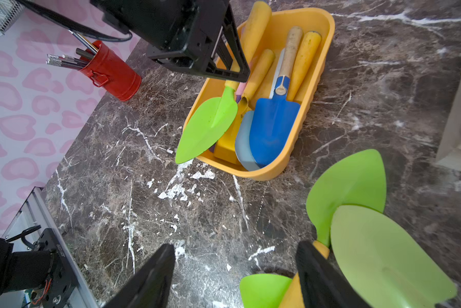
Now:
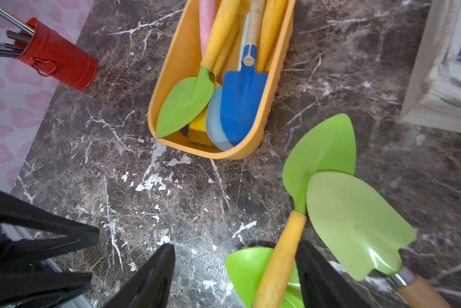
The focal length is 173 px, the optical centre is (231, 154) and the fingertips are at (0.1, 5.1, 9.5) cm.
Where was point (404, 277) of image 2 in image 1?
out of view
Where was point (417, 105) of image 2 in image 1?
[455, 150]
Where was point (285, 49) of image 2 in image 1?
[317, 83]
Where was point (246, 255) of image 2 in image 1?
[262, 281]
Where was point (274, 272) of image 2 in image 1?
[292, 304]
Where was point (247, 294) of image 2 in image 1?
out of view
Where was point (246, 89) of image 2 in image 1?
[276, 116]
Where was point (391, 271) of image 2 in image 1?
out of view
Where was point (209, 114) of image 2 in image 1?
[239, 135]
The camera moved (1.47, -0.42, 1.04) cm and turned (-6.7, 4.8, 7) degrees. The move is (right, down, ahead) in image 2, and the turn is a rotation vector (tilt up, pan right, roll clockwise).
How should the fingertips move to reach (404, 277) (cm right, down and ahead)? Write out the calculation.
Match in image 1: out of view, so can't triangulate
Estimated depth ≈ 14.9 cm
Right of the camera ≈ 14.9 cm
Down from the camera ≈ 9.9 cm
Offset = (right, down, depth) - fingertips = (14.9, 9.9, 14.9) - (0.1, 5.1, 9.5) = (14.8, 4.8, 5.4) cm
Between the fingers? no
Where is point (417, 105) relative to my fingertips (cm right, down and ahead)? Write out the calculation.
Match in image 1: (455, 150)
Lens distortion: small
Corrected for the turn = (455, 150) rotated by (6.7, -4.8, -7) degrees = (420, 107)
Parallax in x = 420 - 417 = 3 px, too small to triangulate
Estimated depth ≈ 16.2 cm
Right of the camera ≈ 17.4 cm
Down from the camera ≈ -4.3 cm
Offset = (right, down, depth) - fingertips = (17.4, -4.3, 16.2) - (0.1, 5.1, 9.5) = (17.3, -9.4, 6.7) cm
Between the fingers? no
